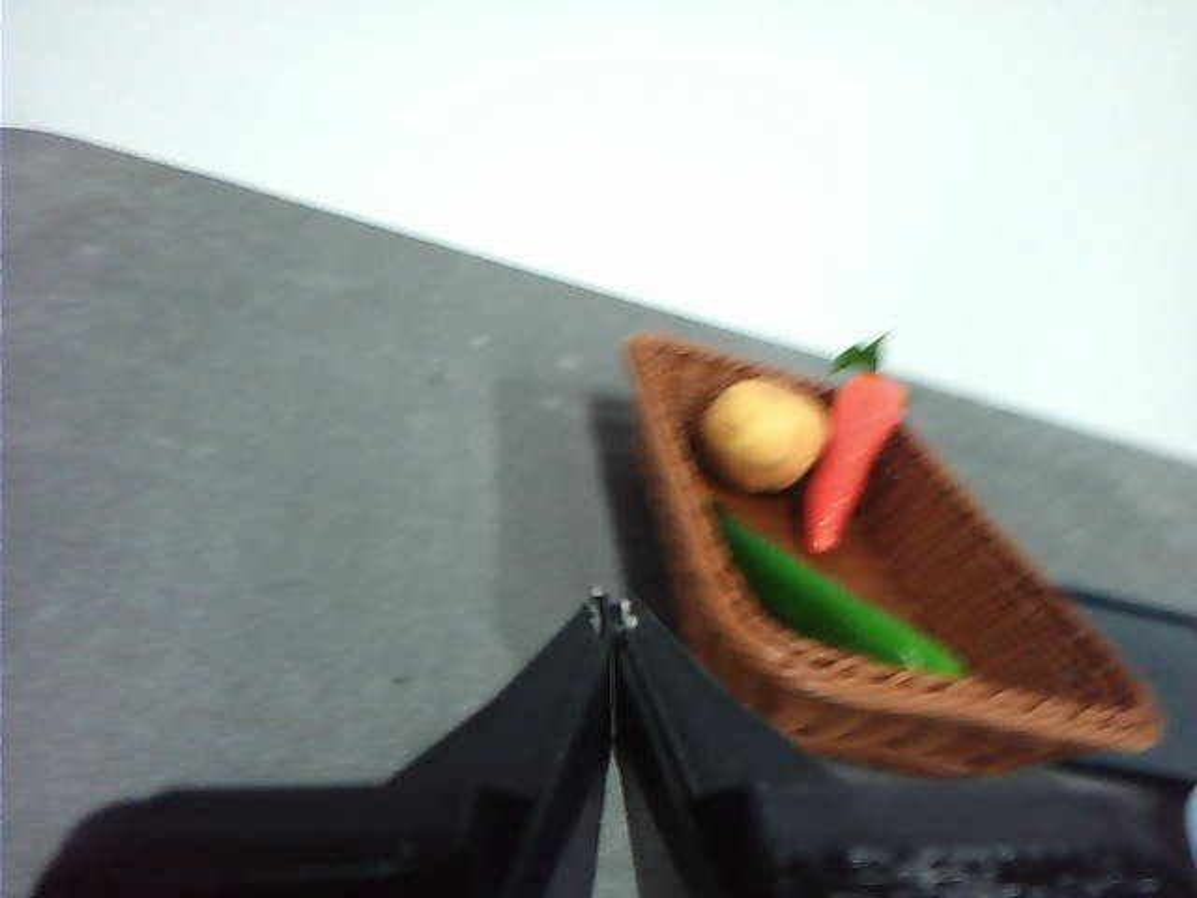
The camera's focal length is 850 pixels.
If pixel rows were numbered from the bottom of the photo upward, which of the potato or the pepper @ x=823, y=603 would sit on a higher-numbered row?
the potato
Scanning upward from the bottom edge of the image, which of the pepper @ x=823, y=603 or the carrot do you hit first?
the pepper
